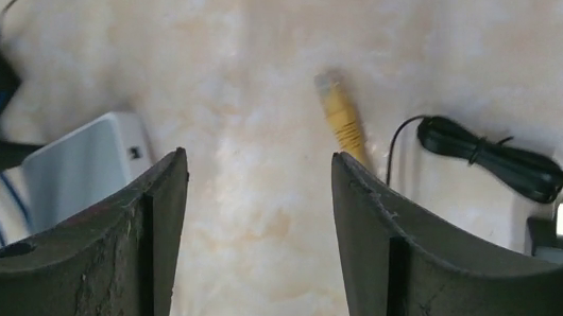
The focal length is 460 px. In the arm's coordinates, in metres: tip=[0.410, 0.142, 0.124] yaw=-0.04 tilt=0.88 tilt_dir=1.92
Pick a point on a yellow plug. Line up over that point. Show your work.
Yellow plug: pixel (341, 112)
Where the gripper would land: (344, 126)
Offset right in the image ≈ -0.001 m
Offset up in the image ≈ 0.007 m
Image right, in the arm's axes = (cos(yaw), sin(yaw)) = (cos(-0.04), sin(-0.04)) = (0.999, -0.040)
Image up, in the arm's axes = (-sin(yaw), cos(yaw)) = (0.040, 0.999)
Move = offset right × image right + offset up × image up = -0.001 × (0.999, -0.040) + 0.007 × (0.040, 0.999) = (-0.001, 0.007) m
Goal = tip + move = (0.410, 0.142) + (-0.001, 0.007) = (0.409, 0.149) m
Distance to move = √((-0.001)² + 0.007²) = 0.007 m
Lined up already (within 0.02 m)? 0.007 < 0.02, so yes
